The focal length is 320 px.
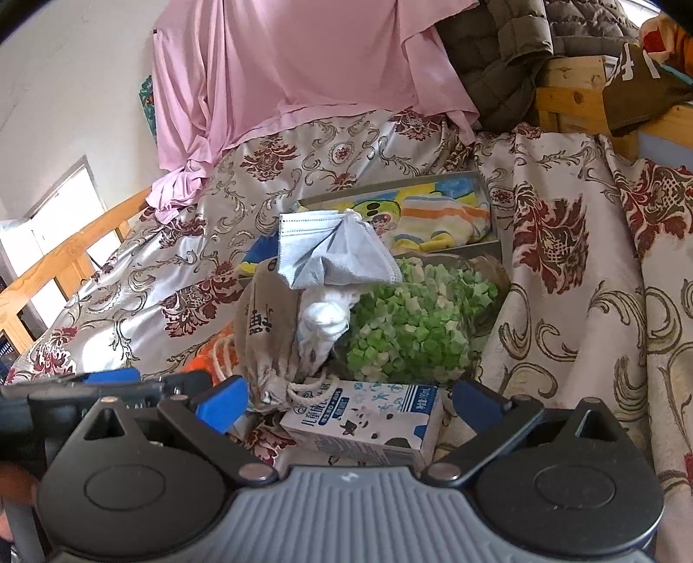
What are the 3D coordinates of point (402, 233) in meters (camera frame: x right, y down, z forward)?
(0.065, -0.085, 0.394)

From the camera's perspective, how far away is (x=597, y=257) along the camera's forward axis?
0.670 ft

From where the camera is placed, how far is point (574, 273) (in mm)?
258

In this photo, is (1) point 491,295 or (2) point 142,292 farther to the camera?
(2) point 142,292

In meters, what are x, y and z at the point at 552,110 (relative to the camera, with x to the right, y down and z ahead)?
(0.417, -0.393, 0.477)

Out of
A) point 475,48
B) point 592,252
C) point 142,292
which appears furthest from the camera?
point 475,48

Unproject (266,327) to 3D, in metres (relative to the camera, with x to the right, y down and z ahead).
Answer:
(-0.067, 0.021, 0.249)

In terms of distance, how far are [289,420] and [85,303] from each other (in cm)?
45.7

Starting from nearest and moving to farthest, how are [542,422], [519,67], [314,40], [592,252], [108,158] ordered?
[542,422] → [592,252] → [519,67] → [314,40] → [108,158]

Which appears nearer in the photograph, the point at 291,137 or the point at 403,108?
the point at 291,137

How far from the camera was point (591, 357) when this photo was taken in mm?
151

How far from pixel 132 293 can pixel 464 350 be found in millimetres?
495

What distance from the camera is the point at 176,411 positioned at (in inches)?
2.98

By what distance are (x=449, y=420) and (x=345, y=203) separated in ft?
1.525

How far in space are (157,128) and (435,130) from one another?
1065mm

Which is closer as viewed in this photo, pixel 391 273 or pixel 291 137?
pixel 391 273

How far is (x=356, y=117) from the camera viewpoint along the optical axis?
715 millimetres

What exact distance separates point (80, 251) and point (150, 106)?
32.89 inches

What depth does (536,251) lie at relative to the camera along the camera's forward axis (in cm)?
27.9

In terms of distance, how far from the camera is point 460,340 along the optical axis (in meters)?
0.226

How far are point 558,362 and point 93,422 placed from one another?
276mm

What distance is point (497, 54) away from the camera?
1.735 ft

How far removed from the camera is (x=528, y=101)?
0.532 m
